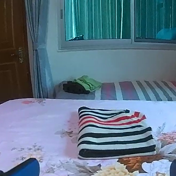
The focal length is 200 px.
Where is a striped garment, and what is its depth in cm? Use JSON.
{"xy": [114, 134], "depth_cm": 54.5}
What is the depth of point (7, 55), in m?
2.132
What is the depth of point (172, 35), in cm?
221.2
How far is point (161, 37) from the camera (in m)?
2.214
